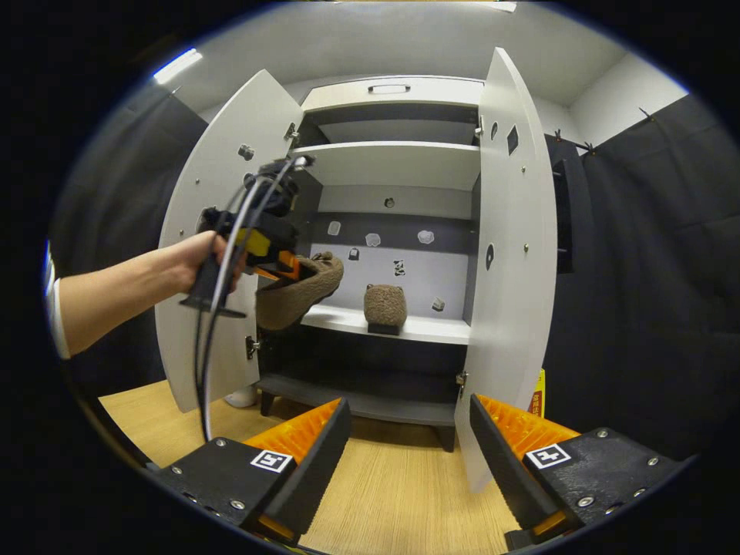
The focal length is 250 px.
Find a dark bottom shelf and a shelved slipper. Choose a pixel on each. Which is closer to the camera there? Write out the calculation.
Dark bottom shelf: at (366, 401), depth ≈ 46.1 cm
Shelved slipper: at (384, 306), depth ≈ 39.5 cm
Compare the depths: 39.5 < 46.1
Closer to the camera: shelved slipper
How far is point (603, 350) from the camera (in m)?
0.698
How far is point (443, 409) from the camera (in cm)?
45.0
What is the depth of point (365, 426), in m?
0.505
